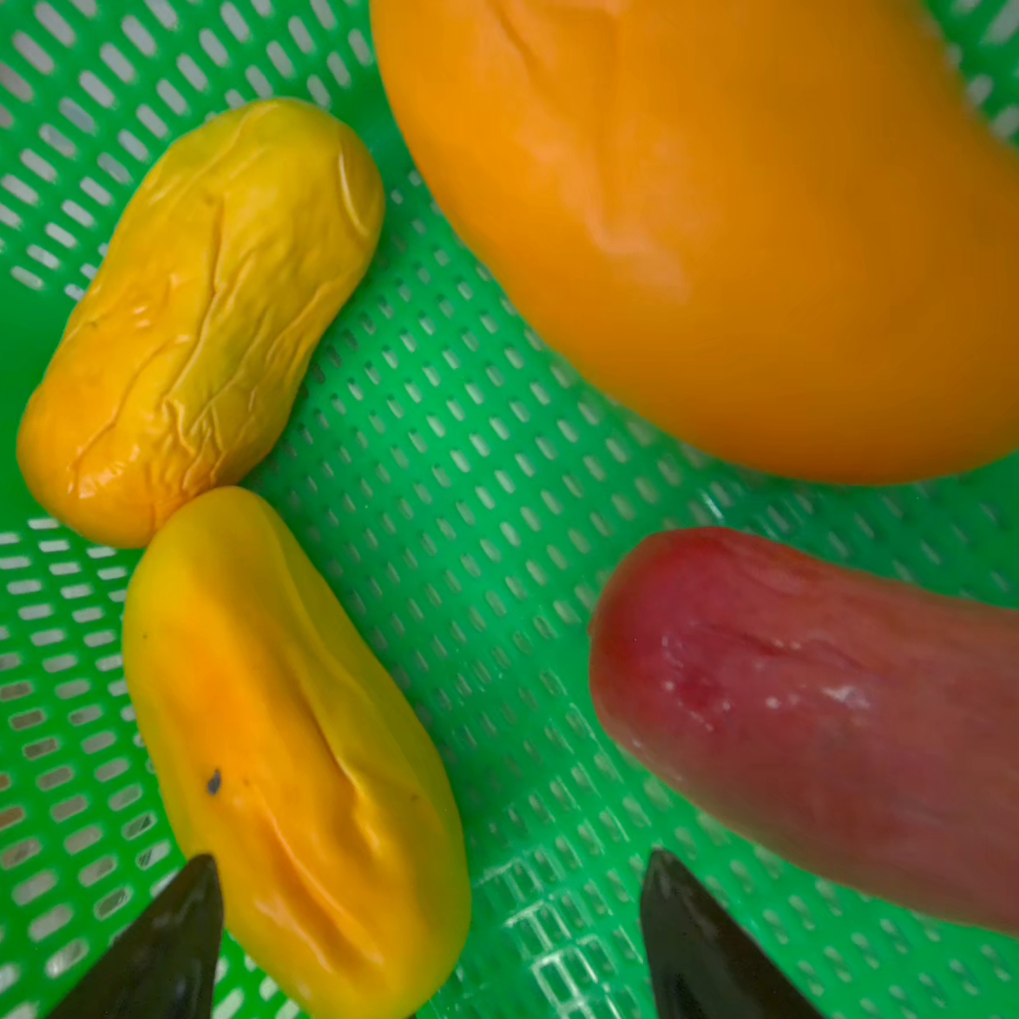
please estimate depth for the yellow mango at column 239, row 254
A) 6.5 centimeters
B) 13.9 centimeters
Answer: B
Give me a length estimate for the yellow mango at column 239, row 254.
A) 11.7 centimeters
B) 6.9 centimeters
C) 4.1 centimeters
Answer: A
